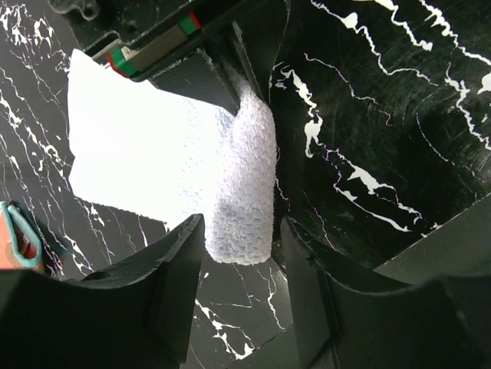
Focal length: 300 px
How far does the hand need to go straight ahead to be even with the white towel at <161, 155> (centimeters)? Looks like 7.6 cm.
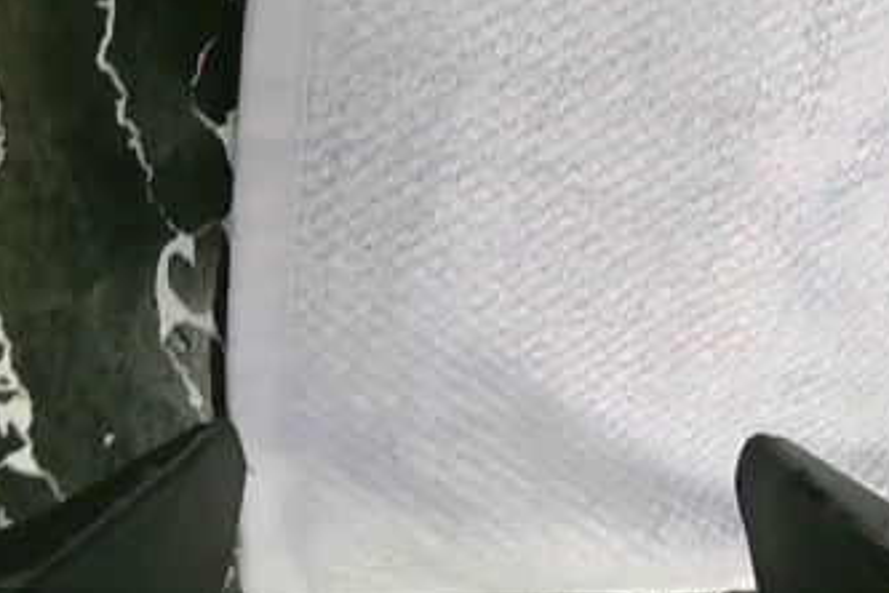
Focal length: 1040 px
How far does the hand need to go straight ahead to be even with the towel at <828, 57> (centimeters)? Looks like 13.8 cm.
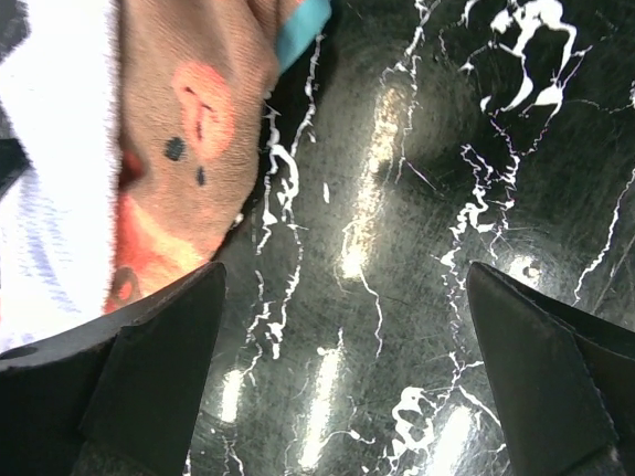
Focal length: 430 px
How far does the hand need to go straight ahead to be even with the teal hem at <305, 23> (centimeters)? Looks like 9.7 cm.
